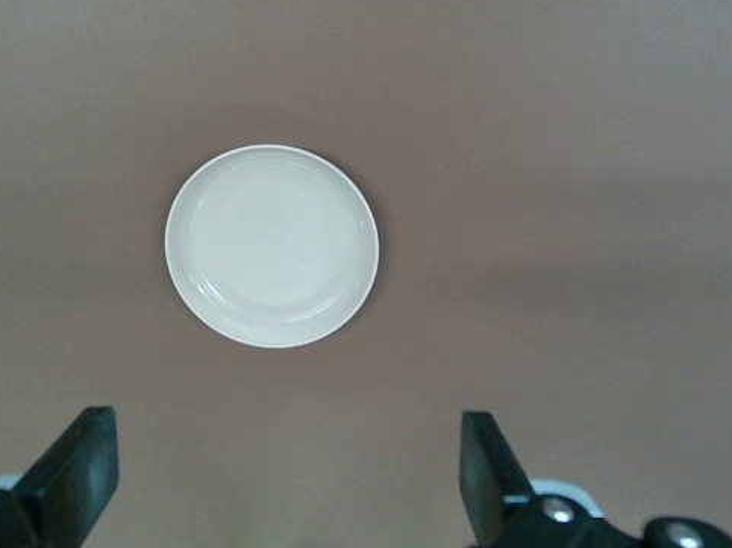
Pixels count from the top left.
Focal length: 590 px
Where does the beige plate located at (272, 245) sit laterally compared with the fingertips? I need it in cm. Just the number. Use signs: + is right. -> -4.4
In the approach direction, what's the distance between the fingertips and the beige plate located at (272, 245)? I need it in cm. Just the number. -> 40.1
